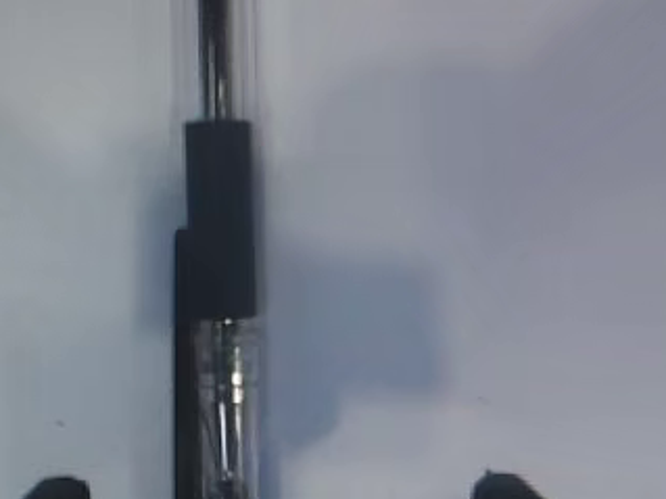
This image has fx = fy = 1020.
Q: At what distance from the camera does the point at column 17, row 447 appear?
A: About 15.6cm
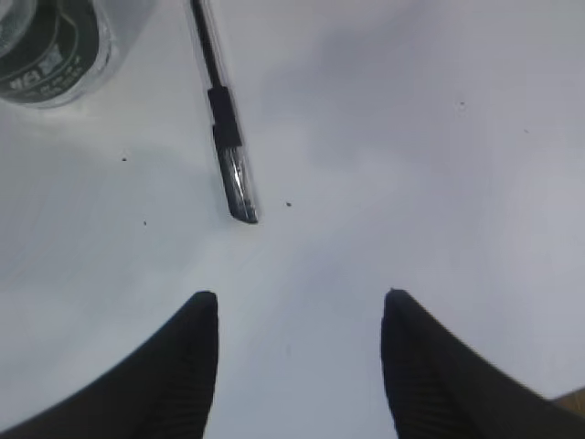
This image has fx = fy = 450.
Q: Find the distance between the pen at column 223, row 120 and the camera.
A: About 21.9cm
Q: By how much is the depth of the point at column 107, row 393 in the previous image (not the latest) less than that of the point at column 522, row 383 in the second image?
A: 9.0cm
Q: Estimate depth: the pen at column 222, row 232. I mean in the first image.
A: About 15.2cm
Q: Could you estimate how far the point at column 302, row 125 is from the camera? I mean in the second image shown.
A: About 22.7cm
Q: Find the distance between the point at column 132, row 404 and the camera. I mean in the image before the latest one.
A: About 15.8cm
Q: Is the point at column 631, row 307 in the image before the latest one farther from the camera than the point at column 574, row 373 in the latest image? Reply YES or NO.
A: NO
